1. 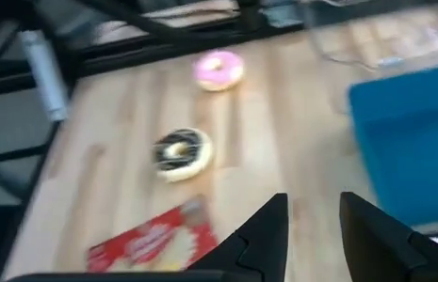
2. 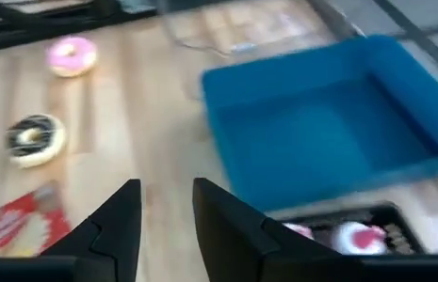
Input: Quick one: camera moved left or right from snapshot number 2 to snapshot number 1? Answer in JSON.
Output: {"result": "left"}
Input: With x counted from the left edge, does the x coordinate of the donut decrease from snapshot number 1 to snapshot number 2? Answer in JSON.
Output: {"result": "yes"}
